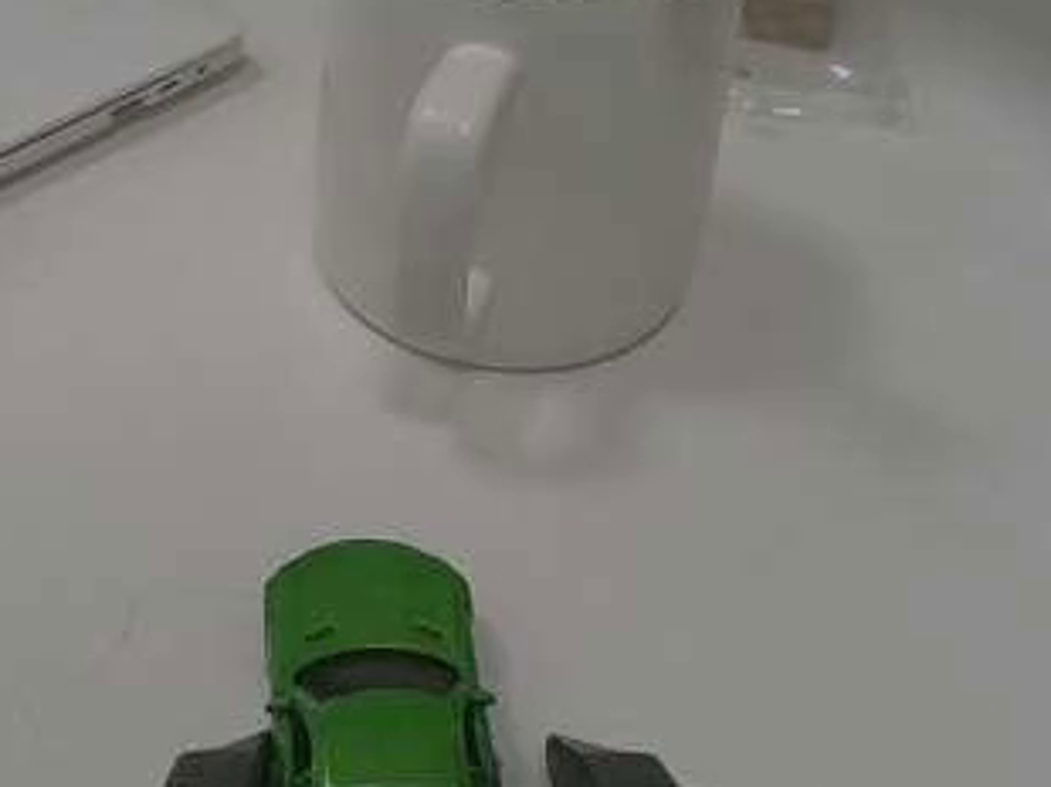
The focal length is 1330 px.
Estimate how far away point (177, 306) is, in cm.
31.5
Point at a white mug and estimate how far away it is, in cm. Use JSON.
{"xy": [520, 93], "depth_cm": 25.1}
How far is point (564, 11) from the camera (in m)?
0.243
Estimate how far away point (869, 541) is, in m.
0.272
